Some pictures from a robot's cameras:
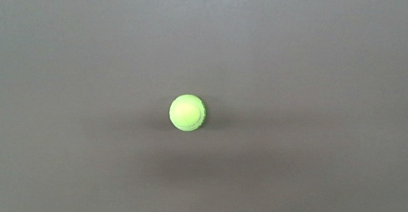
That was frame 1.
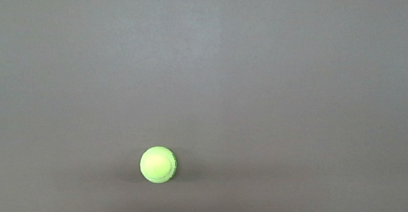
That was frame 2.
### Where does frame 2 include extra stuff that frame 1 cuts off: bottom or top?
top

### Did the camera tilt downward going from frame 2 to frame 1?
yes

